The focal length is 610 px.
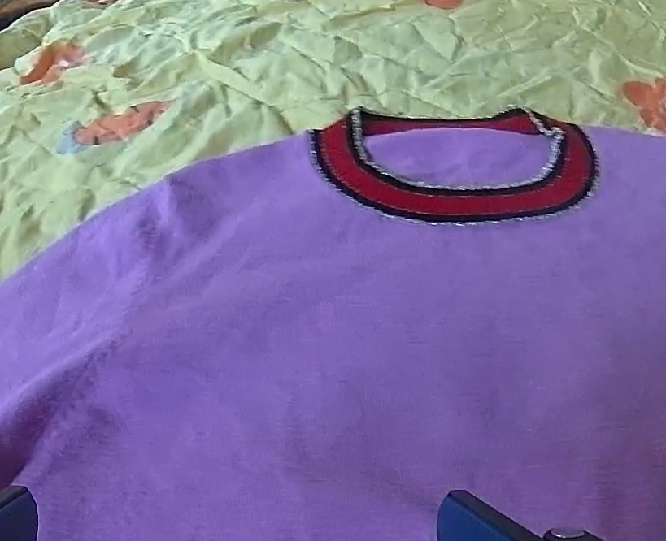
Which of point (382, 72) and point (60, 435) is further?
point (382, 72)

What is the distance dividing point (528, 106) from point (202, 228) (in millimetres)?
245

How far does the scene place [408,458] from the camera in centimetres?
22.1

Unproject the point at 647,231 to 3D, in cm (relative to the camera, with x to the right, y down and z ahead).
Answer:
(17.3, -2.6, 30.0)

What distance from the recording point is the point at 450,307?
27.2 centimetres

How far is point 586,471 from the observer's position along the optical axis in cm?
20.9

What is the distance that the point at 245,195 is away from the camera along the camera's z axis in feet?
1.146

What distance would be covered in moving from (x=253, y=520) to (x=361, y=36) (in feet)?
1.409

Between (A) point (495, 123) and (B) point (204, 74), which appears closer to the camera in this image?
(A) point (495, 123)

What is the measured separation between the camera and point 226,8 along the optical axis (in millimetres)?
598

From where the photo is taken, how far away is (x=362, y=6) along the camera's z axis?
575mm

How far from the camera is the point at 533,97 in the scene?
41.5cm

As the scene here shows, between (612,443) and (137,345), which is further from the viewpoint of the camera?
(137,345)

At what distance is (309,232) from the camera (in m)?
0.317

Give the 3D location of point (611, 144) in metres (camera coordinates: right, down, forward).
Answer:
(0.181, -0.085, 0.358)

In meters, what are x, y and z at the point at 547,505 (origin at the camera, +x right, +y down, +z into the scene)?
(0.082, 0.083, 0.202)

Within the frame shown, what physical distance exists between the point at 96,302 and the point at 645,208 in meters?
0.308

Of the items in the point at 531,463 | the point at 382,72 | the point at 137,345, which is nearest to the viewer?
the point at 531,463

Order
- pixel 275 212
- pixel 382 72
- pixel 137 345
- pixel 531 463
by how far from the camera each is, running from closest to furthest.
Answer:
1. pixel 531 463
2. pixel 137 345
3. pixel 275 212
4. pixel 382 72

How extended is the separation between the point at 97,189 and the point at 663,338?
34.4 cm

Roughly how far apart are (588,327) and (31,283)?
0.293 meters

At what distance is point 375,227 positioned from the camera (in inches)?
12.47

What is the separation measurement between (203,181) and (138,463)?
7.30 inches
